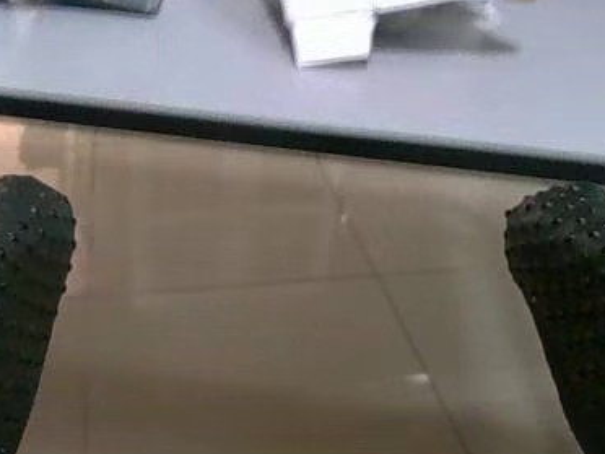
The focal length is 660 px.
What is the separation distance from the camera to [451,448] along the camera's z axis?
928 mm

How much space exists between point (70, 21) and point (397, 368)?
0.78 metres

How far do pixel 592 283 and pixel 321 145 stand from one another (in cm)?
21.9

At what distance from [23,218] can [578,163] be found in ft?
0.85

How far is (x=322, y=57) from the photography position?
33.8 centimetres

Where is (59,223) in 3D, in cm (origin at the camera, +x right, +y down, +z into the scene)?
(-3.6, 0.0, 9.7)

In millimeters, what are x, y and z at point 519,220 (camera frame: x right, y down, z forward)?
(34, -1, 109)

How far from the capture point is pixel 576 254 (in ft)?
0.29

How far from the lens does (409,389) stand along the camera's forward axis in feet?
3.24

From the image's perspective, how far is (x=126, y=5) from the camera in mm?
378

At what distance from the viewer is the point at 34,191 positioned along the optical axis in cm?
9.9

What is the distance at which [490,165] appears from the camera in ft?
0.98

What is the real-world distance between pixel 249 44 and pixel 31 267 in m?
0.29

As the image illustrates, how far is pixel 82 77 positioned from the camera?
0.31 metres

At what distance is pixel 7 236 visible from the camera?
0.260 ft

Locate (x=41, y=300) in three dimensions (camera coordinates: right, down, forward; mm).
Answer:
(-35, 10, 88)
